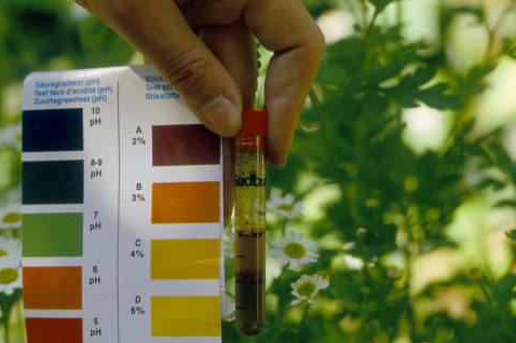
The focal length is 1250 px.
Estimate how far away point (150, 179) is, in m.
0.564
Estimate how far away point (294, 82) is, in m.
0.563
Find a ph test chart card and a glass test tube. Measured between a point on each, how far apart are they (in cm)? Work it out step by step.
Ph test chart card: at (120, 257), depth: about 56.5 cm
Glass test tube: at (250, 222), depth: about 55.4 cm
Offset in the image plane: about 6.0 cm
Depth offset = 56.5 - 55.4 = 1.1 cm
Straight-line distance = sqrt(offset in the image plane^2 + depth offset^2) = sqrt(6.0^2 + 1.1^2) = 6.1 cm
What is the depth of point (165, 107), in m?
0.566
